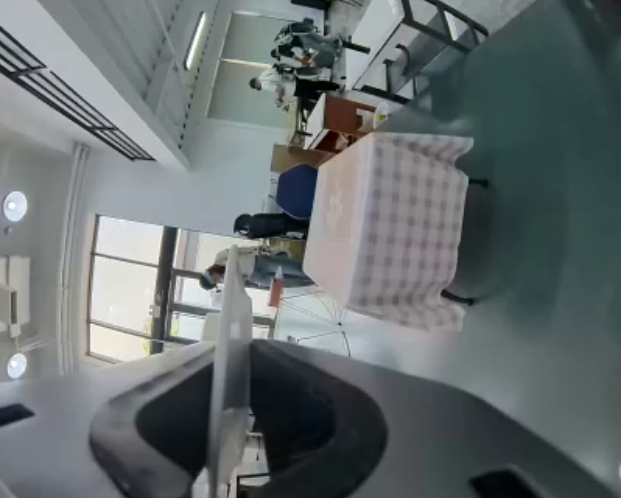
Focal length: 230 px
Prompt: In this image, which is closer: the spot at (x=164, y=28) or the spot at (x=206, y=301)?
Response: spot at (x=164, y=28)

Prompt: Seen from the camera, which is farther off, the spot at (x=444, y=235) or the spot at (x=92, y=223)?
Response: spot at (x=92, y=223)

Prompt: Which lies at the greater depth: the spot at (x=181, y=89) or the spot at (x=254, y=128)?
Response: spot at (x=254, y=128)

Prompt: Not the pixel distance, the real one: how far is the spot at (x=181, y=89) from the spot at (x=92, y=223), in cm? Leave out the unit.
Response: 334

